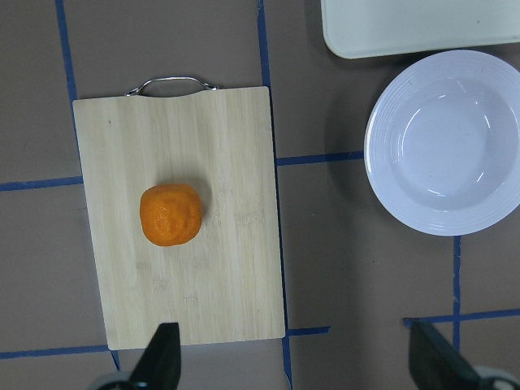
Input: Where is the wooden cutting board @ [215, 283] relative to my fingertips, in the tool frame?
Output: Left by 77 millimeters, down by 97 millimeters, forward by 333 millimeters.
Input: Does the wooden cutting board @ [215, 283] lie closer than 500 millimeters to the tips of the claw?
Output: Yes.
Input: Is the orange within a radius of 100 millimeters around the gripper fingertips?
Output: No.
